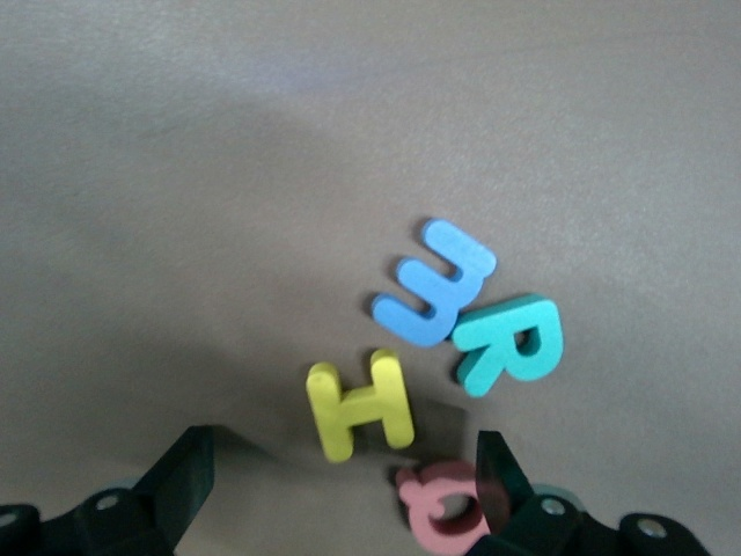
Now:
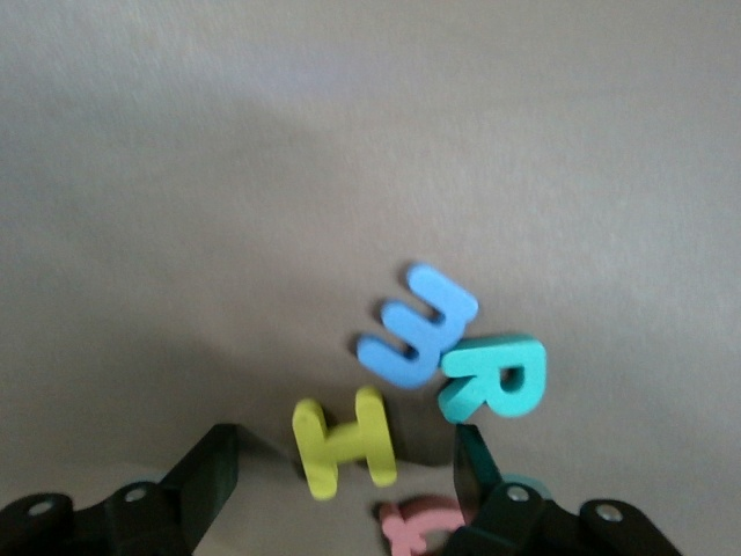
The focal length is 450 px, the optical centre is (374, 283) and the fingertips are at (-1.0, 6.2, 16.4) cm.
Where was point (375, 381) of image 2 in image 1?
[391, 342]
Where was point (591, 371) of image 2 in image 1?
[611, 330]
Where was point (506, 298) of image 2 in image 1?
[523, 254]
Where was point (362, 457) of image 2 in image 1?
[378, 420]
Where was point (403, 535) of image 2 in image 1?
[421, 500]
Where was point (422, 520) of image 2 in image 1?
[440, 485]
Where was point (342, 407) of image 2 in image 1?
[356, 370]
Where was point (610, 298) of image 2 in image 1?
[631, 254]
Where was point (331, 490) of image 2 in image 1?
[347, 452]
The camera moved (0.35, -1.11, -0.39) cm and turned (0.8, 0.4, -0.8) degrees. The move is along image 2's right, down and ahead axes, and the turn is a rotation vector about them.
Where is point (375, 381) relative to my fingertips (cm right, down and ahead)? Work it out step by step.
Match in image 1: (391, 342)
Lens distortion: small
Without the rotation = (391, 342) rotated by (-0.8, -0.4, 0.8) degrees = (387, 349)
Parallax in y = 349 − 381 = -32 px
Pixels from centre = 349 − 283 = 66 px
Depth = (focal length × move down − pixels from centre × move ahead) ÷ parallax = (450 × (-1.11) − 66 × (-0.39)) ÷ (-32) = (-499.5 − (-25.74)) ÷ (-32) = -473.76 ÷ (-32) = 14.8 cm
Right of the camera = (x − centre x) × depth ÷ focal length = (375 − 374) × 14.8 ÷ 450 = 0.0 cm
Down from the camera = (y − centre y) × depth ÷ focal length = (381 − 283) × 14.8 ÷ 450 = 3.2 cm
Offset = (right, down, depth) − fingertips = (0.0, 3.2, 14.8) − (-1.0, 6.2, 16.4) = (1.0, -3.0, -1.6) cm
Is that point where the fingertips would close? no
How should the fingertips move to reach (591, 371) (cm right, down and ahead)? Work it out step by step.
Match in image 1: (611, 330)
Lens distortion: small
Without the rotation = (611, 330) rotated by (-0.8, -0.4, 0.8) degrees = (607, 339)
Parallax in y = 339 − 371 = -32 px
Pixels from centre = 339 − 283 = 56 px
Depth = (focal length × move down − pixels from centre × move ahead) ÷ parallax = (450 × (-1.11) − 56 × (-0.39)) ÷ (-32) = (-499.5 − (-21.84)) ÷ (-32) = -477.66 ÷ (-32) = 14.9 cm
Right of the camera = (x − centre x) × depth ÷ focal length = (591 − 374) × 14.9 ÷ 450 = 7.2 cm
Down from the camera = (y − centre y) × depth ÷ focal length = (371 − 283) × 14.9 ÷ 450 = 2.9 cm
Offset = (right, down, depth) − fingertips = (7.2, 2.9, 14.9) − (-1.0, 6.2, 16.4) = (8.2, -3.3, -1.5) cm
Is that point where the fingertips would close? no
